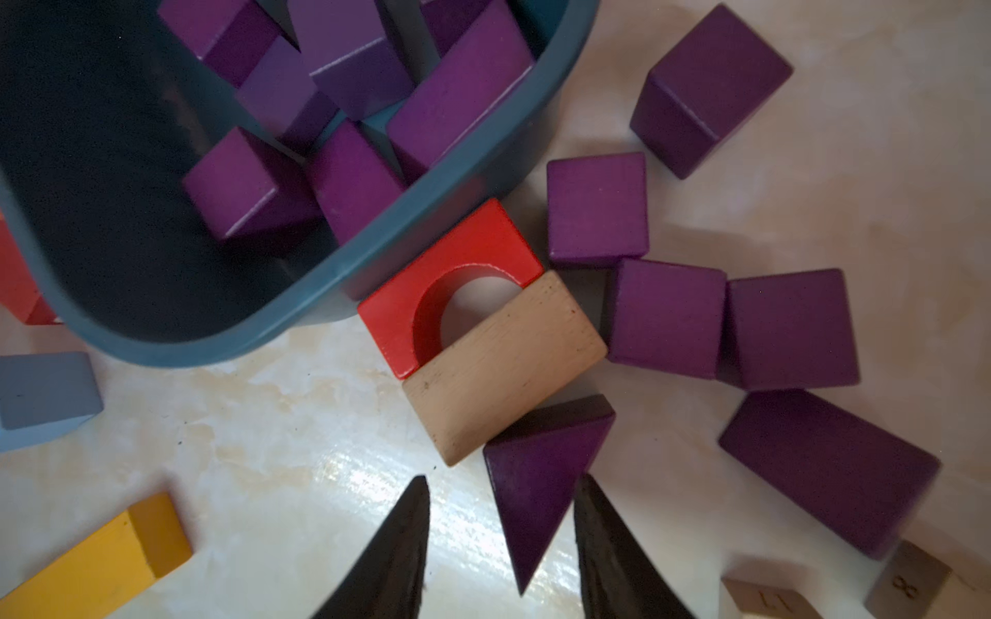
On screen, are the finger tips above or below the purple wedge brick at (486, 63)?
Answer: The finger tips appear below the purple wedge brick at (486, 63) in the image.
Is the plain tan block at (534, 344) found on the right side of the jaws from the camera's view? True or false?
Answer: True
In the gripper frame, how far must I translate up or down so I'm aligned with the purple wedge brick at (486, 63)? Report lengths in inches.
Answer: The gripper's vertical error to the purple wedge brick at (486, 63), expressed in its own frame, is 4.0 inches up.
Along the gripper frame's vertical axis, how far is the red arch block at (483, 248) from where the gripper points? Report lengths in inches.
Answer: The gripper's vertical error to the red arch block at (483, 248), expressed in its own frame, is 2.1 inches up.
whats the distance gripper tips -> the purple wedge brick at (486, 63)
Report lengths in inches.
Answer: From the end effector fingertips to the purple wedge brick at (486, 63) it is 5.1 inches.
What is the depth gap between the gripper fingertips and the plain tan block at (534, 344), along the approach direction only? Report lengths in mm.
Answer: For the fingertips to be even with the plain tan block at (534, 344), the arm must advance 26 millimetres.
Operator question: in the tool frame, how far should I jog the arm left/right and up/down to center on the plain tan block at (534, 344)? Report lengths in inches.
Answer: The in-plane displacement from the gripper axis to the plain tan block at (534, 344) amounts to 0.4 inches right and 1.2 inches up.
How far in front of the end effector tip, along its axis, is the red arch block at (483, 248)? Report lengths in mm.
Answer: The approach depth from the fingertips to the red arch block at (483, 248) is about 43 millimetres.
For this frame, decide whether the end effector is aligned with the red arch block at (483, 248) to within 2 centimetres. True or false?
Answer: False
